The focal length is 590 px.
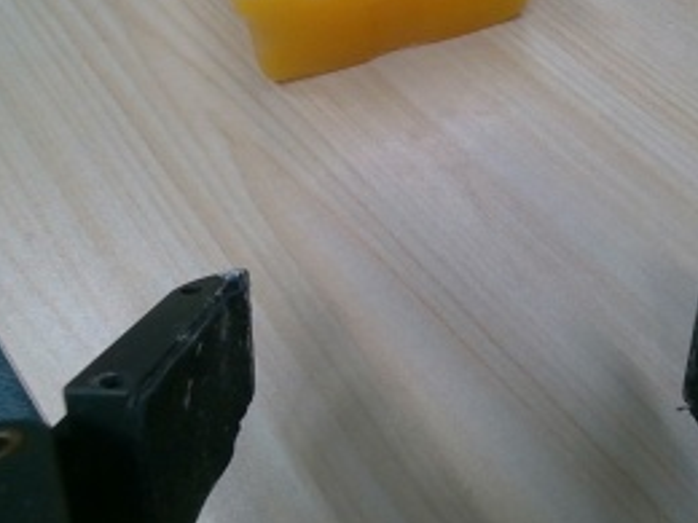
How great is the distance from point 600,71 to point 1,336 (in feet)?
0.502

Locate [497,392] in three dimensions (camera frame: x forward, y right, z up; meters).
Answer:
(0.115, 0.030, -0.026)

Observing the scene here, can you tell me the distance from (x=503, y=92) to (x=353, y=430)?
0.087 m

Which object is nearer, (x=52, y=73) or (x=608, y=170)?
(x=608, y=170)

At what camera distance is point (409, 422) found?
116mm

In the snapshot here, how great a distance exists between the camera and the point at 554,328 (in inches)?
4.62

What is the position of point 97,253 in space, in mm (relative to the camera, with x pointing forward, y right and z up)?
(143, -58, 2)

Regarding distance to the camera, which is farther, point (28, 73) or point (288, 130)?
point (28, 73)

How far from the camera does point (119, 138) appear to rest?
0.155 metres

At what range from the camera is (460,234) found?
0.424 feet

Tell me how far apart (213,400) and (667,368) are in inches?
3.40

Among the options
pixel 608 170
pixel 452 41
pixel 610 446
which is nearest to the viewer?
pixel 610 446

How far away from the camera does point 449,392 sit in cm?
11.6

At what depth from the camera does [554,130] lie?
134mm

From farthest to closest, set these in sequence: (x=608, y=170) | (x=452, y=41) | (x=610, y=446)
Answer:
(x=452, y=41) > (x=608, y=170) > (x=610, y=446)

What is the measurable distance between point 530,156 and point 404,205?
0.032 meters

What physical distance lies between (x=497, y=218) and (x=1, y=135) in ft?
0.427

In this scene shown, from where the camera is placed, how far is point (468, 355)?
0.119 meters

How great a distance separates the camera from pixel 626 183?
0.126m

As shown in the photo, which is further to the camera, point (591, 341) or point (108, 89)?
point (108, 89)

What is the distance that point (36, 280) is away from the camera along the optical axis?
0.143m

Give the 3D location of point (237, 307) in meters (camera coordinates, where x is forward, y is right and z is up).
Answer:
(0.087, -0.016, -0.007)

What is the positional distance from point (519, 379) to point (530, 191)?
4.3 centimetres
